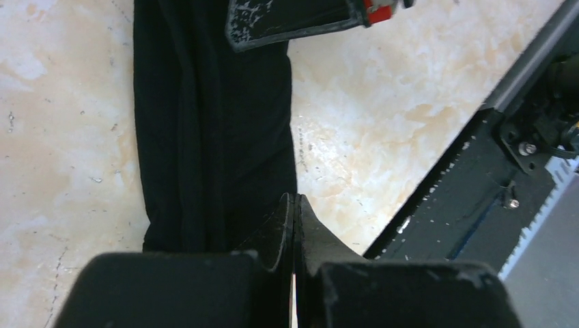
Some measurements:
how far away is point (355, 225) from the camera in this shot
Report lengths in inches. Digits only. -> 9.2
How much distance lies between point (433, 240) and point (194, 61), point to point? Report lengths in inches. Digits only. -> 9.3
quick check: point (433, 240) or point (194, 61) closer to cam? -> point (194, 61)
